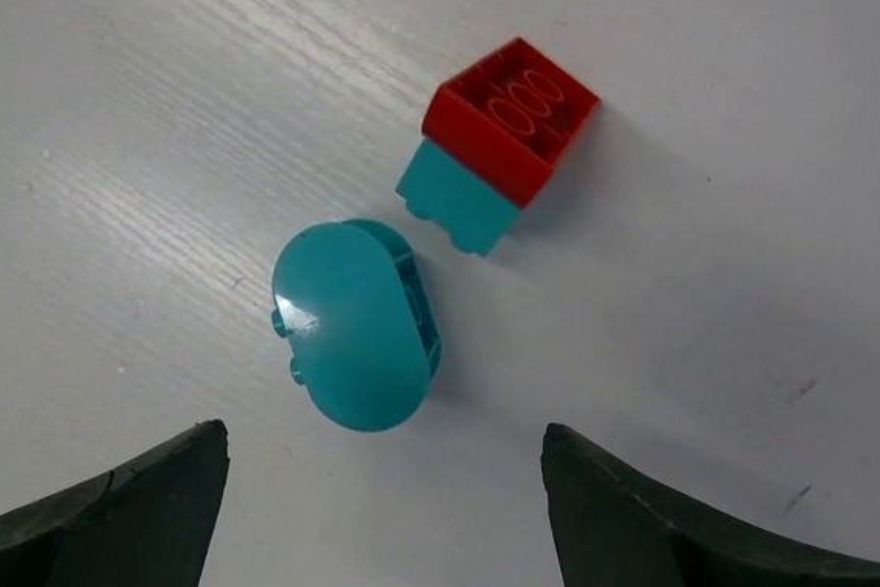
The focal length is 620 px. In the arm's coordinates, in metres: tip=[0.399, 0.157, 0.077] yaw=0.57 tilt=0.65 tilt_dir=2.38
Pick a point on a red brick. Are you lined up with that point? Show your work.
Red brick: pixel (509, 110)
Spot straight below the gripper: (405, 398)
Error right in the picture ≈ 0.027 m
Error up in the picture ≈ 0.077 m
Picture right, in the arm's axes = (cos(yaw), sin(yaw)) = (cos(0.57), sin(0.57)) = (0.842, 0.540)
Picture up, in the arm's axes = (-sin(yaw), cos(yaw)) = (-0.540, 0.842)
Move = error right × picture right + error up × picture up = 0.027 × (0.842, 0.540) + 0.077 × (-0.540, 0.842) = (-0.019, 0.079) m
New position = tip + move = (0.399, 0.157) + (-0.019, 0.079) = (0.380, 0.236) m
Length of the move = √((-0.019)² + 0.079²) = 0.081 m
Lined up (within 0.02 m)? 0.081 ≥ 0.02, so no
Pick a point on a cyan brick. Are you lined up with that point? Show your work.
Cyan brick: pixel (453, 200)
Spot straight below the gripper: (405, 398)
Error right in the picture ≈ 0.012 m
Error up in the picture ≈ 0.056 m
Picture right, in the arm's axes = (cos(yaw), sin(yaw)) = (cos(0.57), sin(0.57)) = (0.842, 0.540)
Picture up, in the arm's axes = (-sin(yaw), cos(yaw)) = (-0.540, 0.842)
Move = error right × picture right + error up × picture up = 0.012 × (0.842, 0.540) + 0.056 × (-0.540, 0.842) = (-0.020, 0.054) m
New position = tip + move = (0.399, 0.157) + (-0.020, 0.054) = (0.379, 0.211) m
Length of the move = √((-0.020)² + 0.054²) = 0.058 m
Lined up (within 0.02 m)? 0.058 ≥ 0.02, so no
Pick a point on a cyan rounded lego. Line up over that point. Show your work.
Cyan rounded lego: pixel (356, 327)
Spot straight below the gripper: (405, 398)
Error right in the picture ≈ -0.014 m
Error up in the picture ≈ 0.021 m
Picture right, in the arm's axes = (cos(yaw), sin(yaw)) = (cos(0.57), sin(0.57)) = (0.842, 0.540)
Picture up, in the arm's axes = (-sin(yaw), cos(yaw)) = (-0.540, 0.842)
Move = error right × picture right + error up × picture up = -0.014 × (0.842, 0.540) + 0.021 × (-0.540, 0.842) = (-0.023, 0.010) m
New position = tip + move = (0.399, 0.157) + (-0.023, 0.010) = (0.376, 0.167) m
Length of the move = √((-0.023)² + 0.010²) = 0.025 m
Already lined up (within 0.02 m)? 0.025 ≥ 0.02, so no
